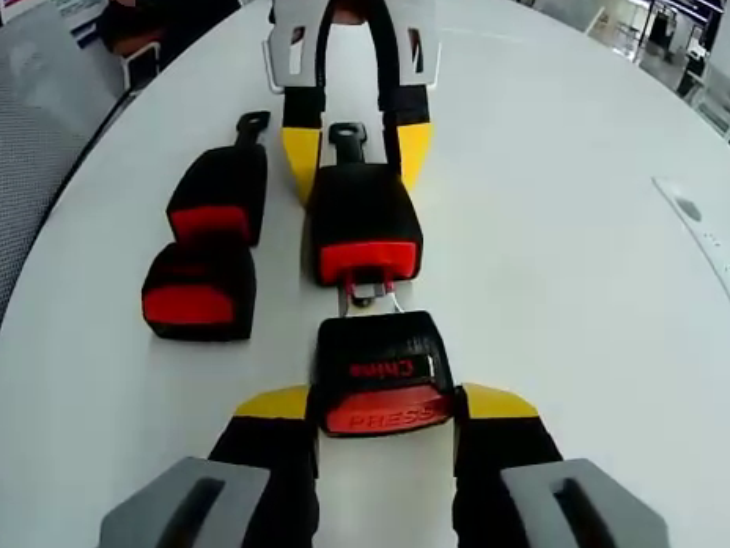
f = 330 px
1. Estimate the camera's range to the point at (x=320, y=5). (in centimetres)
13.2 centimetres
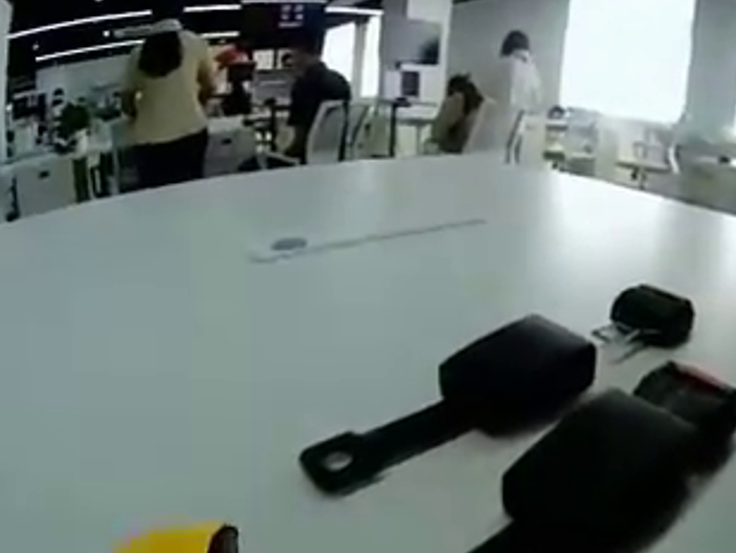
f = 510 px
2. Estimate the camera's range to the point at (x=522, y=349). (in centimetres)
24.7 centimetres
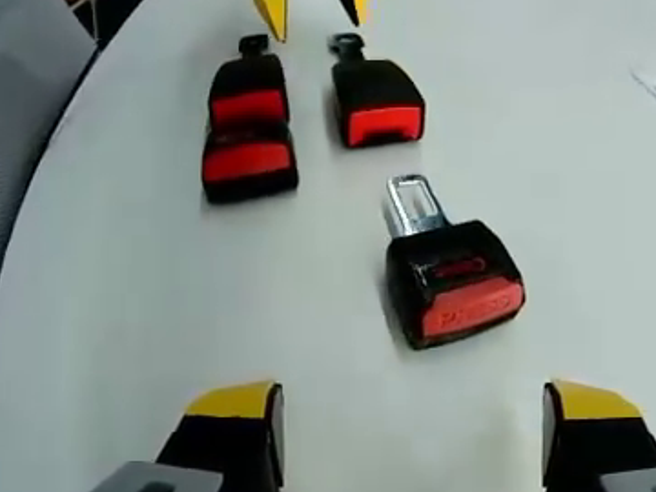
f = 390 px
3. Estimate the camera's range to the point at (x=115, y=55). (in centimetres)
35.8 centimetres
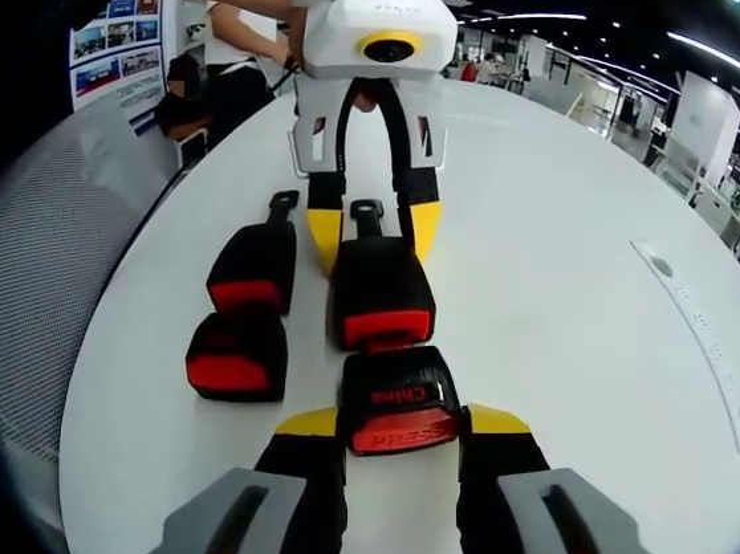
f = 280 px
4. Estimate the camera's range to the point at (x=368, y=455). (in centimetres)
10.8 centimetres
